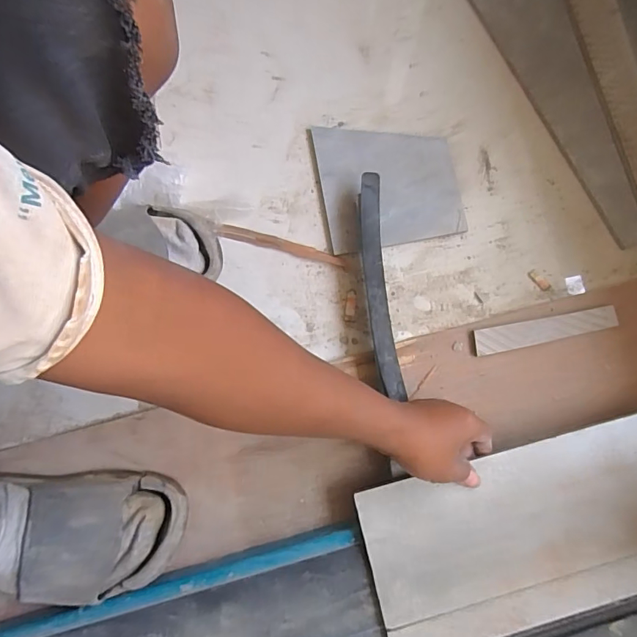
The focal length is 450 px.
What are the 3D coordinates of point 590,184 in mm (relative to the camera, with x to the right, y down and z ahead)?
(323, -159, 493)

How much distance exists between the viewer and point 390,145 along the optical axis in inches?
20.06

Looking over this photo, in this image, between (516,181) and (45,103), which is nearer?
(45,103)

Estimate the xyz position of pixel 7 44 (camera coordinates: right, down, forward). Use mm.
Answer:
(-107, -95, 155)

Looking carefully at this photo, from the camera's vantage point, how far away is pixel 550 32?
19.47 inches

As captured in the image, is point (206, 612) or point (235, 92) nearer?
point (206, 612)

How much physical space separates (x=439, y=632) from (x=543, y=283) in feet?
1.190

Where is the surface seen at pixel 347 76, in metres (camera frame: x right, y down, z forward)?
(0.037, -0.305, 0.532)

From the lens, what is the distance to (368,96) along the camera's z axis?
0.528 meters

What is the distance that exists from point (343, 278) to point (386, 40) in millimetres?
308

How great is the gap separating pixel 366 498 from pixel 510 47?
0.540 m

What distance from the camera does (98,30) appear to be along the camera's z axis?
16.1cm

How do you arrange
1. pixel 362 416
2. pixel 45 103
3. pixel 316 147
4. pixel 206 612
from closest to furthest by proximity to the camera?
1. pixel 45 103
2. pixel 362 416
3. pixel 206 612
4. pixel 316 147

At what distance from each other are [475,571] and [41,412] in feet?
1.553

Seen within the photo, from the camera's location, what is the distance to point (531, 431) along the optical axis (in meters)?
0.488

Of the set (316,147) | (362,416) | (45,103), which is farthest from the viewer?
(316,147)

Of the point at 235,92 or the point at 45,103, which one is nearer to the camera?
the point at 45,103

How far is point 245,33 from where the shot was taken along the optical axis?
54.9cm

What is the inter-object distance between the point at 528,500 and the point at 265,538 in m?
0.266

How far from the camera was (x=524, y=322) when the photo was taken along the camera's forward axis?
1.594 ft

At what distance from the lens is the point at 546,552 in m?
0.440

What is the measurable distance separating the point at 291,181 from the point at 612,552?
50.4 centimetres

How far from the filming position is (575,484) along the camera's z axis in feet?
1.447
